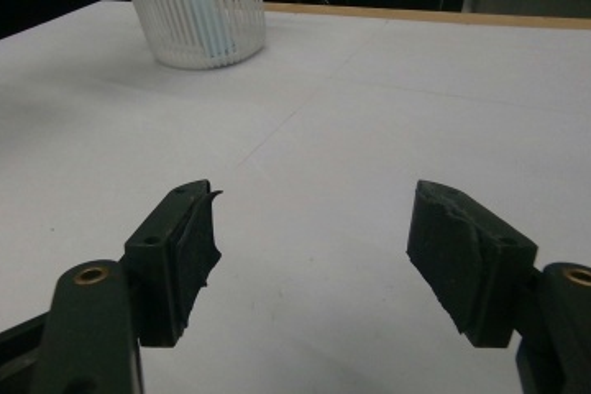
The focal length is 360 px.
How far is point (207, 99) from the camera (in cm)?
30.1
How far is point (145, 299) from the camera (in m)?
0.070
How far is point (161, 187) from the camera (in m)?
0.221
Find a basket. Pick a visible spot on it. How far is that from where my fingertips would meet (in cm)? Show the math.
Where the fingertips would meet: pixel (311, 217), depth ~ 11.2 cm
Basket: pixel (201, 33), depth ~ 31.2 cm
Forward = object depth - fingertip depth = 31.2 - 11.2 = 20.0 cm
Right of the fingertips ~ -8.1 cm
Down from the fingertips ~ -15.0 cm
Straight-line distance = sqrt(forward**2 + right**2 + down**2) = sqrt(20.0**2 + (-8.1)**2 + (-15.0)**2) = 26.3 cm
